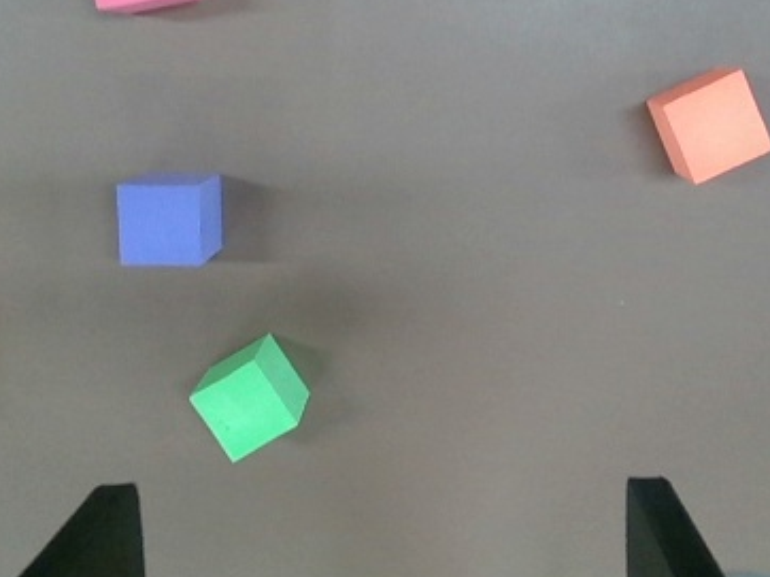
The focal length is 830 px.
(1) With 12 o'clock as straight ahead, which is closer to the direction of the orange cube seen at (711, 122) for a viewer in front of the camera looking back at it: 9 o'clock or 3 o'clock?
Solution: 9 o'clock
(2) Explaining to a person looking back at the camera: is the green cube seen at (252, 394) on their right or left relative to the orange cube seen at (711, 122)?
Solution: right
(3) Suppose the green cube seen at (252, 394) gets flicked horizontally so it leaves the picture as soon as possible. Does it go left or right?
Solution: left
